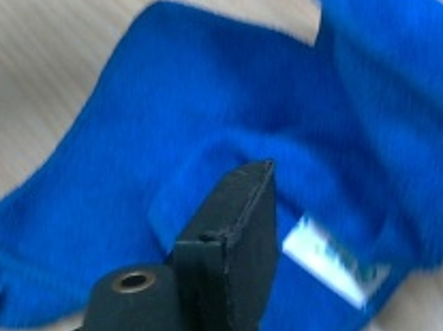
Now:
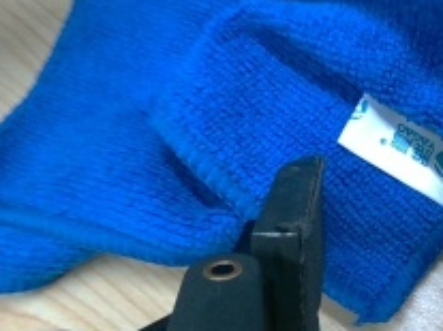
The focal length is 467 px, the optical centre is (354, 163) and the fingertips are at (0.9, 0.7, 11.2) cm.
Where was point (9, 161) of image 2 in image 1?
[28, 220]
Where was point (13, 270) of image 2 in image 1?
[24, 313]
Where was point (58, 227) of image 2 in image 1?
[63, 283]
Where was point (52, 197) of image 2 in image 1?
[61, 257]
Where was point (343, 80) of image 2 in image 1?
[292, 199]
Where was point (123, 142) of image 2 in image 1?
[122, 221]
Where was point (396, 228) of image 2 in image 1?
[318, 320]
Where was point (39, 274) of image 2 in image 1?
[43, 314]
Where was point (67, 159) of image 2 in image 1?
[77, 227]
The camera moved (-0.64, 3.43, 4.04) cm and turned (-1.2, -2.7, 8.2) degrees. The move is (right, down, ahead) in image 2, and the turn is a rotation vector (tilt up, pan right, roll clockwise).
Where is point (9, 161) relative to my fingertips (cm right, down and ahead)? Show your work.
Match in image 1: (28, 220)
Lens distortion: small
With the camera's turn undone = (28, 220) rotated by (1.2, 2.7, -8.2) degrees = (71, 251)
Parallax in y = 251 − 161 = 90 px
Pixels from centre = 251 − 163 = 88 px
Depth = (focal length × move down − pixels from centre × move ahead) / parallax = (467 × 3.43 − 88 × 4.04) / 90 = (1601.81 − 355.52) / 90 = 1246.29 / 90 = 13.8 cm
Right of the camera = (x − centre x) × depth / focal length = (9 − 354) × 13.8 / 467 = -10.2 cm
Down from the camera = (y − centre y) × depth / focal length = (161 − 163) × 13.8 / 467 = -0.1 cm
Offset = (right, down, depth) − fingertips = (-10.2, -0.1, 13.8) − (0.9, 0.7, 11.2) = (-11.1, -0.8, 2.6) cm
Would the fingertips close on that exact spot? no
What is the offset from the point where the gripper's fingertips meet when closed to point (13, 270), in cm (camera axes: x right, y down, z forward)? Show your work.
Match in image 1: (24, 313)
Lens distortion: small
With the camera's turn undone = (24, 313) rotated by (1.2, 2.7, -8.2) degrees = (81, 340)
Parallax in y = 340 − 270 = 70 px
Pixels from centre = 340 − 163 = 177 px
Depth = (focal length × move down − pixels from centre × move ahead) / parallax = (467 × 3.43 − 177 × 4.04) / 70 = (1601.81 − 715.08) / 70 = 886.73 / 70 = 12.7 cm
Right of the camera = (x − centre x) × depth / focal length = (13 − 354) × 12.7 / 467 = -9.3 cm
Down from the camera = (y − centre y) × depth / focal length = (270 − 163) × 12.7 / 467 = 2.9 cm
Offset = (right, down, depth) − fingertips = (-9.3, 2.9, 12.7) − (0.9, 0.7, 11.2) = (-10.2, 2.2, 1.5) cm
Would the fingertips close on that exact spot? no
